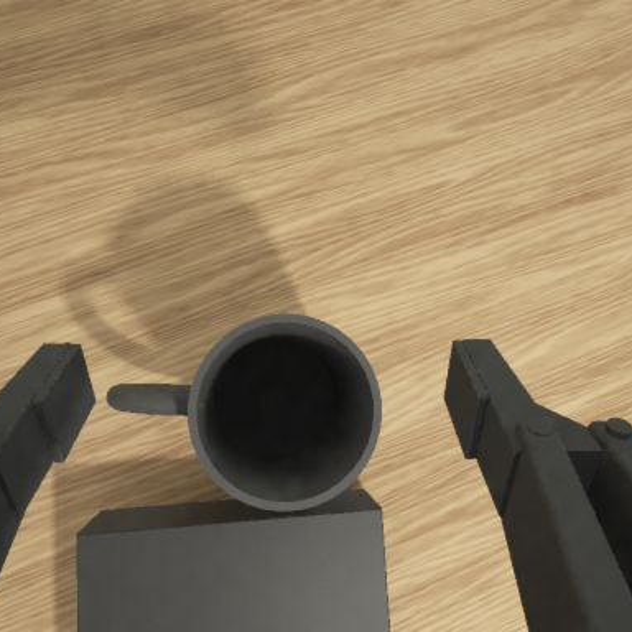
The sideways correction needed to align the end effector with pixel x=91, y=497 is 96 mm to the left.
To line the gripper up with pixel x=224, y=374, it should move 31 mm to the left and 80 mm down.
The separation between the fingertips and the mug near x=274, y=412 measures 137 mm.
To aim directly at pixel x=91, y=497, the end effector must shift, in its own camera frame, down.
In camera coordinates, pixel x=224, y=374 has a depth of 266 mm.
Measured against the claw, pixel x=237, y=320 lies left.
